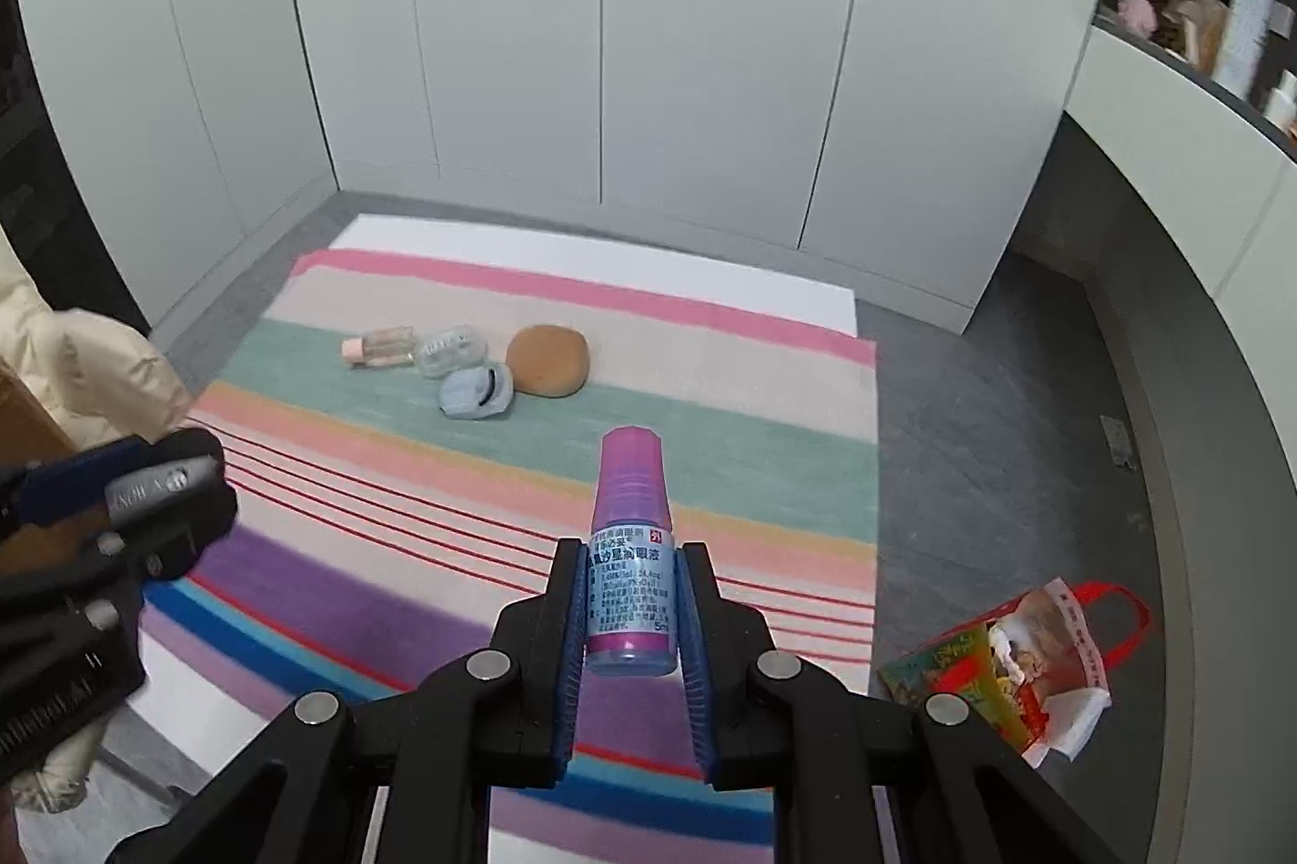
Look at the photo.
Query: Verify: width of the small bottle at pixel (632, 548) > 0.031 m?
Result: no
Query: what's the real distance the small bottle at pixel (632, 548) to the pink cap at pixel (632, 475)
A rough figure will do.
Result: It comes to 0.02 m.
